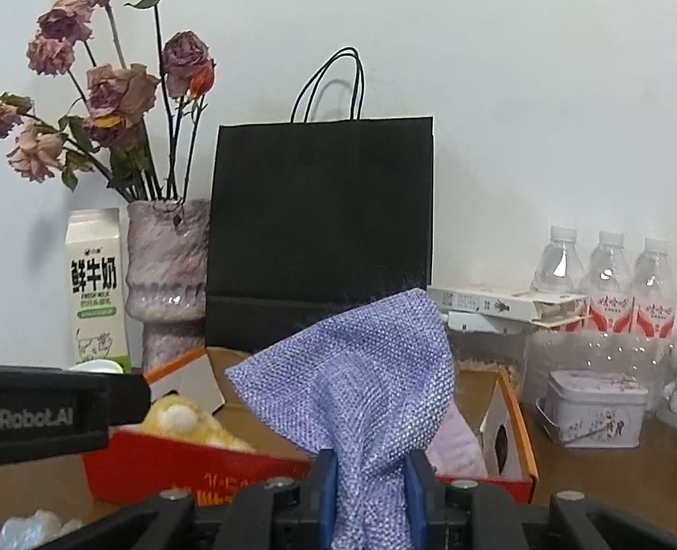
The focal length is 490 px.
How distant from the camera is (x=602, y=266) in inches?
21.11

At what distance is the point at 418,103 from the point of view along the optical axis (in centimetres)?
59.3

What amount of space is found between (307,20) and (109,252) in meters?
0.403

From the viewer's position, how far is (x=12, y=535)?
200mm

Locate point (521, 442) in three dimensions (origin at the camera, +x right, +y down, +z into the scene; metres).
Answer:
(0.124, 0.112, 0.302)

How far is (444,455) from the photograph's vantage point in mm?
307

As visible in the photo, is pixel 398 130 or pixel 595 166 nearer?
pixel 398 130

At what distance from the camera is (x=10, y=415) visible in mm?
77

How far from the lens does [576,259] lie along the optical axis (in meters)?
0.541

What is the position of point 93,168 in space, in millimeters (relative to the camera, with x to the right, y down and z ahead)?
(-307, -142, 552)

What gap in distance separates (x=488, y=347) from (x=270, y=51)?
487 millimetres

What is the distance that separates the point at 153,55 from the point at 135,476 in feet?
2.075

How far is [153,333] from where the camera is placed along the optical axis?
0.583 m

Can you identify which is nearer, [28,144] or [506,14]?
[28,144]

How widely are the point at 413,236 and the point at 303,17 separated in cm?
37.2

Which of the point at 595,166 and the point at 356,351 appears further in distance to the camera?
the point at 595,166

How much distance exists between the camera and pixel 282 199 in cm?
53.3

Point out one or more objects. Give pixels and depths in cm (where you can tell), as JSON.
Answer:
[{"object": "tin", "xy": [595, 408], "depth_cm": 43.4}, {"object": "milk carton", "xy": [97, 292], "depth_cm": 55.3}, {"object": "plain white wall", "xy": [601, 68], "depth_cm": 52.7}, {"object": "black paper bag", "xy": [321, 226], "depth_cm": 52.1}, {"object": "brown wooden table", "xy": [634, 504]}, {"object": "box", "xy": [522, 451], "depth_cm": 28.9}]
